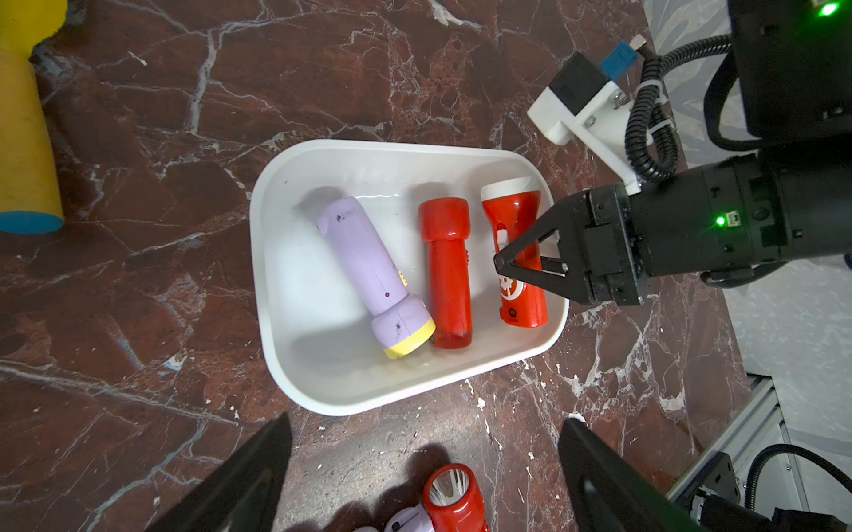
Prompt: I need to know whether the all-red torch at (447, 271) is less than 400 millimetres from the hand's fingertips.
Response: Yep.

